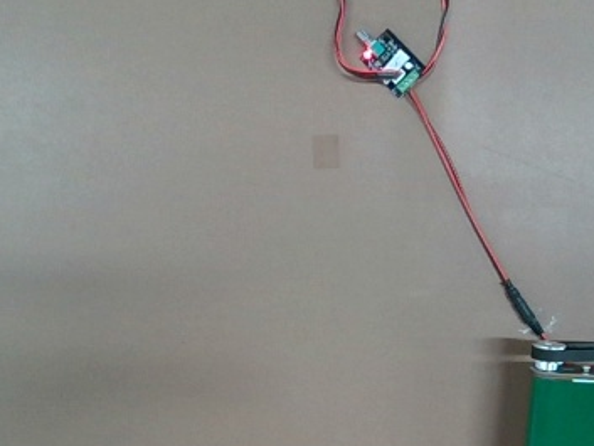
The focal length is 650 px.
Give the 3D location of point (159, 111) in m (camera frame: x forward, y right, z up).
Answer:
(0.593, -0.120, 0.096)

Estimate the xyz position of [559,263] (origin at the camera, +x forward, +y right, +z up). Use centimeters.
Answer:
(58.2, 24.1, -3.7)

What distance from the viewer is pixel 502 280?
584mm

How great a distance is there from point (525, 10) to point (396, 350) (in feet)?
1.058

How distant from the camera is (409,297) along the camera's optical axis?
59.0 cm

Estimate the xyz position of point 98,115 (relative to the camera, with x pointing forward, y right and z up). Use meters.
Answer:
(0.596, -0.173, 0.093)

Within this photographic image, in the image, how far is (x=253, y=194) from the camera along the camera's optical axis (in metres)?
0.593

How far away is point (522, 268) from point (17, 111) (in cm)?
47.2

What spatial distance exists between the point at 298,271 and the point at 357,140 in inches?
5.06

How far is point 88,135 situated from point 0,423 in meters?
0.281

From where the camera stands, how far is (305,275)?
0.594 m

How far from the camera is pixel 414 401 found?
59.4 cm

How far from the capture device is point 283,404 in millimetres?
600

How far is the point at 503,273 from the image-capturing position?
1.915ft

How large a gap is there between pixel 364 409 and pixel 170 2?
402 mm

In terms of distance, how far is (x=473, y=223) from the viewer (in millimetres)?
584

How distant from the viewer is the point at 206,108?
59.1cm

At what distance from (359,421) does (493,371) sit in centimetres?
13.5
